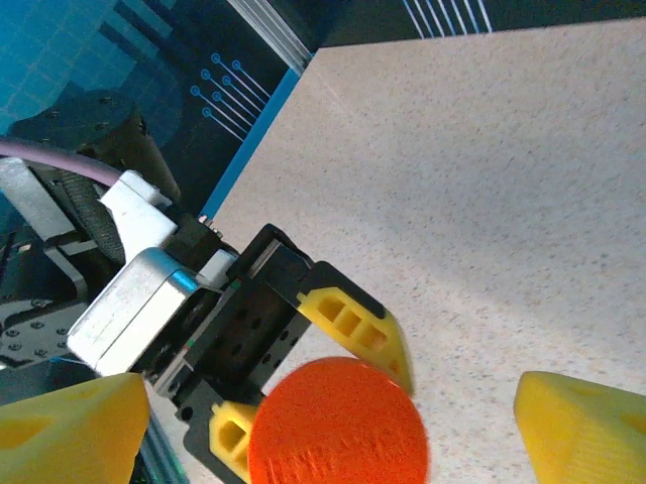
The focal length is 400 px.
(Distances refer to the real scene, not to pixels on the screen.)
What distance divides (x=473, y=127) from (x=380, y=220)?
0.510 feet

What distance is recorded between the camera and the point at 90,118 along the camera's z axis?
0.614ft

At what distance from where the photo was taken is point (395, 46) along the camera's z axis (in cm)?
62.9

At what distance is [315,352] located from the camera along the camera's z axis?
1.539 ft

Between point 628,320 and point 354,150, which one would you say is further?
point 354,150

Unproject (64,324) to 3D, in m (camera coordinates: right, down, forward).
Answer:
(-0.129, 0.039, 0.193)

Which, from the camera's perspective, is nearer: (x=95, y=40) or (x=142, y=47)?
(x=95, y=40)

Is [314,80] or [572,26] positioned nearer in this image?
[572,26]

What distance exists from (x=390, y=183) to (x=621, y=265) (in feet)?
0.875

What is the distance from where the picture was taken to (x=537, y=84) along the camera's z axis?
0.438 metres

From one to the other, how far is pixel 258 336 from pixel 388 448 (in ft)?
0.365

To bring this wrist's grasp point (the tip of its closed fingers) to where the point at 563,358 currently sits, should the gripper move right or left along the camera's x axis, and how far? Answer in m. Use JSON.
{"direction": "right", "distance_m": 0.191}

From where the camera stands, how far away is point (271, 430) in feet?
0.352

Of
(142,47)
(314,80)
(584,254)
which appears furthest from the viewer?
(314,80)

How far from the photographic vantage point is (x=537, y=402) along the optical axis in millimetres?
85

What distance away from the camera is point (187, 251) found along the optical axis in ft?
0.452

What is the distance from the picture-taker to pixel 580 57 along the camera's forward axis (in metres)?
0.418

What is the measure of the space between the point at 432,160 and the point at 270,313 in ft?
1.155

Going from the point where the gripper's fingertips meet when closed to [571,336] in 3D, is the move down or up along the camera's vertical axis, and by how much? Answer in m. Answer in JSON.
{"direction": "down", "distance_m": 0.039}

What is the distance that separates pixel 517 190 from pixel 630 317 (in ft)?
0.509

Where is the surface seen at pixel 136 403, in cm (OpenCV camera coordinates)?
(-4.3, 3.6, 8.9)

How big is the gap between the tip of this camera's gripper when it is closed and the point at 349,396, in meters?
0.018

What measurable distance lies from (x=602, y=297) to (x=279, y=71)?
0.734 meters

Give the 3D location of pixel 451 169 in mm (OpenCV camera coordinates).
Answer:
(149, -89, 461)

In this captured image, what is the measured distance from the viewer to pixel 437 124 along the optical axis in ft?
1.655

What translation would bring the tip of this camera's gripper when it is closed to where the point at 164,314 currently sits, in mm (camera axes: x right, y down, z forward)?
(-52, -13, 30)

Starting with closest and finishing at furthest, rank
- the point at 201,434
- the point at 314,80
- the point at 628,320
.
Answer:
the point at 201,434, the point at 628,320, the point at 314,80
